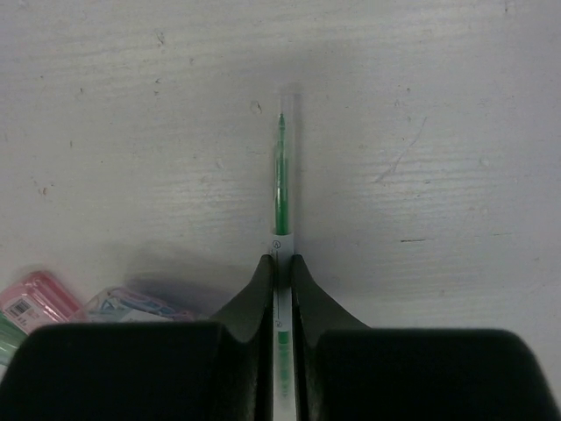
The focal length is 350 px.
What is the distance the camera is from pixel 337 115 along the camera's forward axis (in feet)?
0.415

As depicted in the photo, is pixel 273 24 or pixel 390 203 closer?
pixel 273 24

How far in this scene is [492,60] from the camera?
115 millimetres

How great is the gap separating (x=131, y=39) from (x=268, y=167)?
2.63 inches

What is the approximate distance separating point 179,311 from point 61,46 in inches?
4.51

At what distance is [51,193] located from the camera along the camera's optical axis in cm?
14.8

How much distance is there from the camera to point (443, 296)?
5.94 inches

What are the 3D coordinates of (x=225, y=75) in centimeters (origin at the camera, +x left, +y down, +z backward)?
(2.2, -5.1, -12.4)

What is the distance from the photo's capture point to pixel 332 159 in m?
0.132

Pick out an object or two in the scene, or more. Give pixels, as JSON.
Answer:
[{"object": "thin clear green-cored pen", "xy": [281, 174]}]

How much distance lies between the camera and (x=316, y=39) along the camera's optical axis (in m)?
0.118

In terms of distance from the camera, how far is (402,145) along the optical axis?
0.421 feet

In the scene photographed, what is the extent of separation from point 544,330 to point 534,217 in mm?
57

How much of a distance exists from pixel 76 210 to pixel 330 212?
0.110 m

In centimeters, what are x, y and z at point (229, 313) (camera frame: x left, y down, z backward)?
(1.5, 2.5, -8.8)

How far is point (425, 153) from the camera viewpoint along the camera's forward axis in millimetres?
129

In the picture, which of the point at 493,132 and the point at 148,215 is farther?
the point at 148,215

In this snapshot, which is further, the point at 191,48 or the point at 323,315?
the point at 191,48
